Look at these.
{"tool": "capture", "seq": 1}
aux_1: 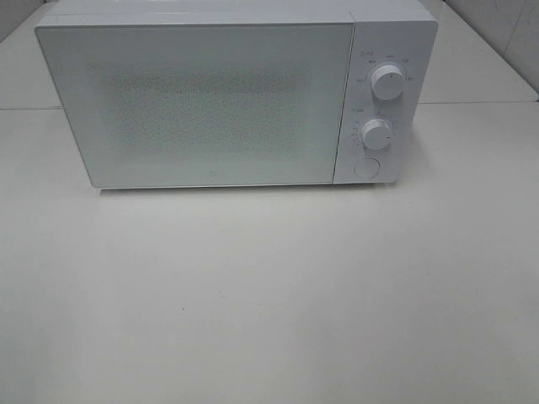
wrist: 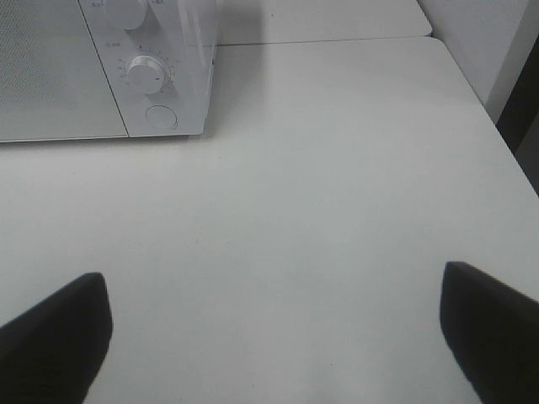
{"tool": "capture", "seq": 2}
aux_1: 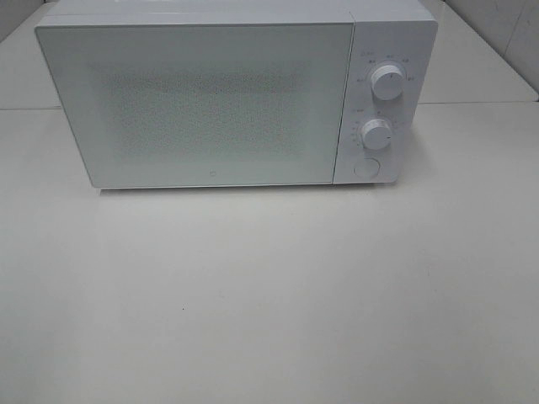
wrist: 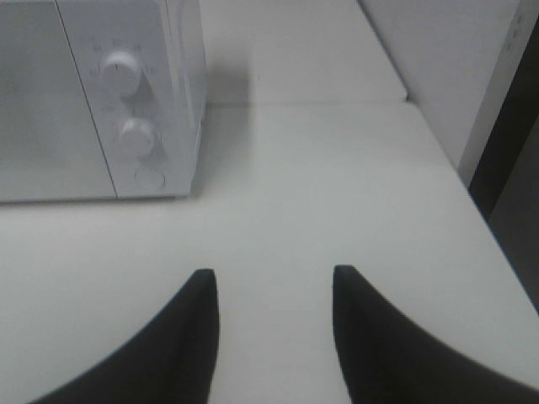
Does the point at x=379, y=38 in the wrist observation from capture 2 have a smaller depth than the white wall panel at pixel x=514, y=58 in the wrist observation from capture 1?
no
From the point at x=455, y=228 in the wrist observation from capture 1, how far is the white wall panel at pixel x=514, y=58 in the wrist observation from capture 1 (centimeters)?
23.7 cm
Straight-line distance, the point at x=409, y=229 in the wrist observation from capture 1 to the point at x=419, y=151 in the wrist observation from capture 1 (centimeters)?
11.9 cm
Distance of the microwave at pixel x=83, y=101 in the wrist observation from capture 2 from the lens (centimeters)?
44.3 cm
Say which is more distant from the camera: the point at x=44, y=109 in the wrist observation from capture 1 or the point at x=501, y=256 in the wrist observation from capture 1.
the point at x=44, y=109 in the wrist observation from capture 1
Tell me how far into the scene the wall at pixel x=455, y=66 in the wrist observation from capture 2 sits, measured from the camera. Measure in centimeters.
59.0 cm
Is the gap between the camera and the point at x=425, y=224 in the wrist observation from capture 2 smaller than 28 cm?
no
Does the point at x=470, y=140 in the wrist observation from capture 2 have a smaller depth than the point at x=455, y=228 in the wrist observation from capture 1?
no
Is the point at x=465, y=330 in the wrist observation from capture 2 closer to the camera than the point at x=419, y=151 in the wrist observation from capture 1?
yes
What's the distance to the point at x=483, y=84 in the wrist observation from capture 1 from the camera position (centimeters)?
55.6 cm
